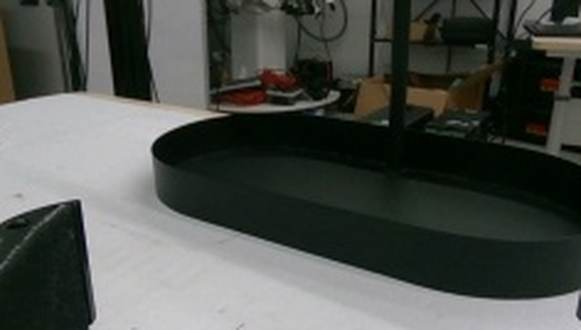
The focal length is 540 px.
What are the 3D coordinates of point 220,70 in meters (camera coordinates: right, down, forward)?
(-0.411, -0.546, 3.144)

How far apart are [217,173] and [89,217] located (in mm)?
103

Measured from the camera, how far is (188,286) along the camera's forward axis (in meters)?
0.248

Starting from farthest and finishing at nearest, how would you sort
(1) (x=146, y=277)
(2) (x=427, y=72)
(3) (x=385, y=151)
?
1. (2) (x=427, y=72)
2. (3) (x=385, y=151)
3. (1) (x=146, y=277)

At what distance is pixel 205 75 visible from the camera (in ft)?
8.972

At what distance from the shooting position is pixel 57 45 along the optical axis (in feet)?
7.167

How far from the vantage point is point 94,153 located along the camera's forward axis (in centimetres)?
45.2

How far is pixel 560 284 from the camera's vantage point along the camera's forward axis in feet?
0.772

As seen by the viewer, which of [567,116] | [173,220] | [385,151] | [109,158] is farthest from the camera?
[567,116]

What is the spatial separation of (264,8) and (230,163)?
8.441 feet

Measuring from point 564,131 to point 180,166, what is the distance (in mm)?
1646

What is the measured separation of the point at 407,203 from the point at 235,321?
0.163 meters

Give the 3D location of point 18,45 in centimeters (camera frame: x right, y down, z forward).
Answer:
(-117.2, -51.2, 230.0)

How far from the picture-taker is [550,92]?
241.2cm

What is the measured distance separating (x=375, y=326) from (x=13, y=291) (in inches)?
6.81

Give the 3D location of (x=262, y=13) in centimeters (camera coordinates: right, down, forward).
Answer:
(-15.6, -81.3, 294.7)

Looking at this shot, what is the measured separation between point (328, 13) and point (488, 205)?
10.287 ft

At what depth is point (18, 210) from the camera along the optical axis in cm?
33.8

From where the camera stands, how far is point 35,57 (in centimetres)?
226.8

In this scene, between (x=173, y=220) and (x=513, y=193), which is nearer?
(x=173, y=220)

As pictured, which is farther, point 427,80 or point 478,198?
point 427,80

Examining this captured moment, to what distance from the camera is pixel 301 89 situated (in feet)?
10.194

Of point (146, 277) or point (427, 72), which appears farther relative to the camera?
point (427, 72)
